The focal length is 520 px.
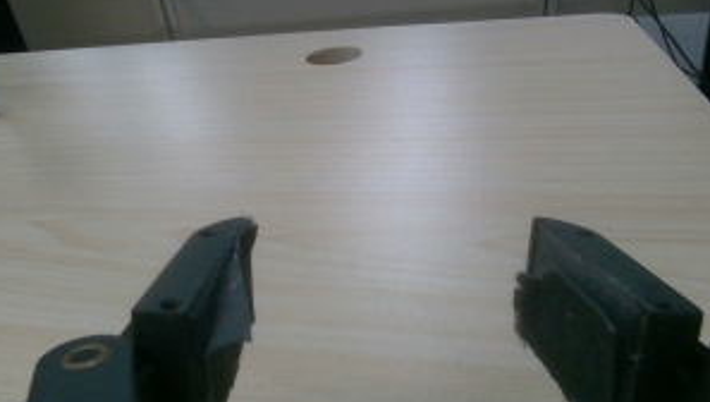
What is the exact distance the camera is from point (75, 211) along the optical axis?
11.09 inches

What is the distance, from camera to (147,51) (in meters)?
0.539

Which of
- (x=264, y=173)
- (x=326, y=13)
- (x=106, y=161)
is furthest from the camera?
(x=326, y=13)

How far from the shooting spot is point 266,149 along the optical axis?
1.055 ft

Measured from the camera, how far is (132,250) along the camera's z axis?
0.246m

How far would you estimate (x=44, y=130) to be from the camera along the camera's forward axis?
0.387 m

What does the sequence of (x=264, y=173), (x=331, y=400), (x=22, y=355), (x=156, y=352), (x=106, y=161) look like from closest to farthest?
(x=156, y=352) → (x=331, y=400) → (x=22, y=355) → (x=264, y=173) → (x=106, y=161)

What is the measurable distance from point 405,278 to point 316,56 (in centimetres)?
30.4

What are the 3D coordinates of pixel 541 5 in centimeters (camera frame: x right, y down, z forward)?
(55.2, -57.6, 157.1)

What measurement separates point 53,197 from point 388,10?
4.916ft

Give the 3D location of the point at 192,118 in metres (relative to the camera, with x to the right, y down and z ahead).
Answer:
(-0.118, -0.059, 0.375)

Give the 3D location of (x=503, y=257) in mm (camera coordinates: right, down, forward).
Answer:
(61, 24, 217)

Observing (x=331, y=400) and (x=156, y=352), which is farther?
(x=331, y=400)

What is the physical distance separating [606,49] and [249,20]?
1.499 meters

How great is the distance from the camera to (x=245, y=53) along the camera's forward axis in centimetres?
49.6

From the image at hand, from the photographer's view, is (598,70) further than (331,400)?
Yes

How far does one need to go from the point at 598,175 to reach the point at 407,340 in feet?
0.470

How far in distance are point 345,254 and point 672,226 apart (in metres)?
0.140

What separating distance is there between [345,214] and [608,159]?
141 mm

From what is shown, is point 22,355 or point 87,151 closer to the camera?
point 22,355

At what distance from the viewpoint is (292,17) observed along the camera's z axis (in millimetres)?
1699

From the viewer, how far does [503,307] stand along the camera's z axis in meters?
0.193

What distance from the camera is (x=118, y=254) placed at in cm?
24.4
